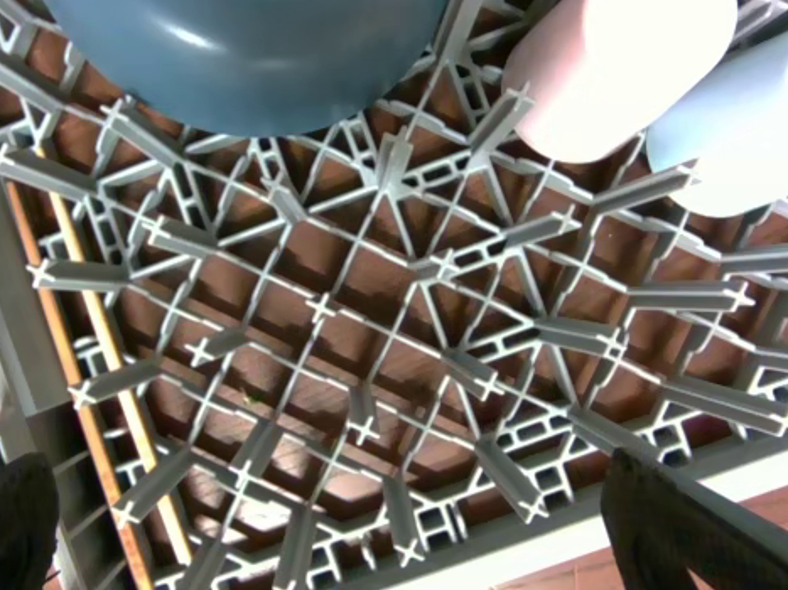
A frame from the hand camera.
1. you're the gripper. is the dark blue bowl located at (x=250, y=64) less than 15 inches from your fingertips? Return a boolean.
true
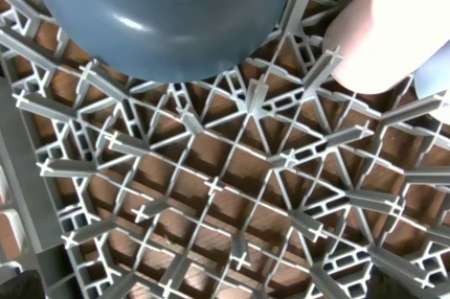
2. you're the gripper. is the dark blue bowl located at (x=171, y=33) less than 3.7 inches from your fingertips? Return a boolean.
false
